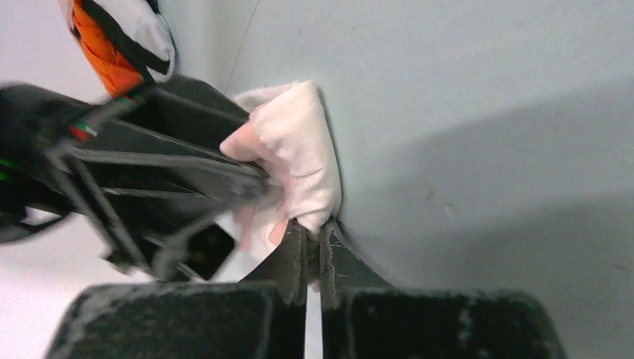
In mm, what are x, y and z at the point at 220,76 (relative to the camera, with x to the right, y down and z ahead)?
(-66, -70, 227)

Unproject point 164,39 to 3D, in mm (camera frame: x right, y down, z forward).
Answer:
(-137, -125, 300)

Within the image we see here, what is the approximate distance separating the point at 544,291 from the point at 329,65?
9.0 cm

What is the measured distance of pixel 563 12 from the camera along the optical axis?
0.054 metres

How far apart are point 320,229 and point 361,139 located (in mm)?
37

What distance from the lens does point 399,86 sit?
0.091 metres

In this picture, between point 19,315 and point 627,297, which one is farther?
point 19,315

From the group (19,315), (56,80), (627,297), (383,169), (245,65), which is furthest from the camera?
(56,80)

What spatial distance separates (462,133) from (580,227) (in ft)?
0.099

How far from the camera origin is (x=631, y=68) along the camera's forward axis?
0.162 feet

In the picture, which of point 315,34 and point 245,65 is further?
point 245,65

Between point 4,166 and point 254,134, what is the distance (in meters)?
0.174

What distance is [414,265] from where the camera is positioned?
110 mm

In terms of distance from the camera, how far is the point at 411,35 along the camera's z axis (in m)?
0.082

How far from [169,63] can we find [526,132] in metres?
0.324

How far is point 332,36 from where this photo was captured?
11.0 cm

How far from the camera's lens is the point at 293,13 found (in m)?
0.126

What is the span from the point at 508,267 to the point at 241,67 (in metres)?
0.164

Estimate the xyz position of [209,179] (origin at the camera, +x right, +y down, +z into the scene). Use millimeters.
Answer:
(-44, 0, 137)

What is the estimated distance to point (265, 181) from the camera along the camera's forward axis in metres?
0.139

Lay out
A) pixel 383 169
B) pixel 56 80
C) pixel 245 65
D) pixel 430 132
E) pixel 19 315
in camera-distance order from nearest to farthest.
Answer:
pixel 430 132 < pixel 383 169 < pixel 245 65 < pixel 19 315 < pixel 56 80

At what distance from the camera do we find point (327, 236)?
11.4 centimetres

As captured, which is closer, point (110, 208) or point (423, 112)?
point (423, 112)
